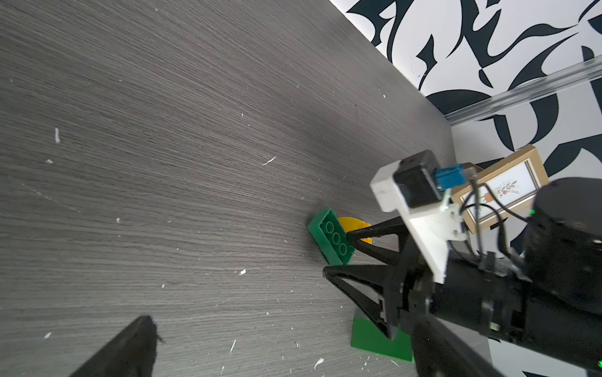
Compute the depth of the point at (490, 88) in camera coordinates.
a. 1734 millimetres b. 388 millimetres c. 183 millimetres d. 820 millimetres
d. 820 millimetres
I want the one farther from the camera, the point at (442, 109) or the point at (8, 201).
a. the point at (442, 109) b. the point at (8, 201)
a. the point at (442, 109)
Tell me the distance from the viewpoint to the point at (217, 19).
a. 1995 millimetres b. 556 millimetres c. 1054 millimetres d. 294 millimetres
d. 294 millimetres
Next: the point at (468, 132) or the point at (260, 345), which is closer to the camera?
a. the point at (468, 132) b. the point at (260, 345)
b. the point at (260, 345)
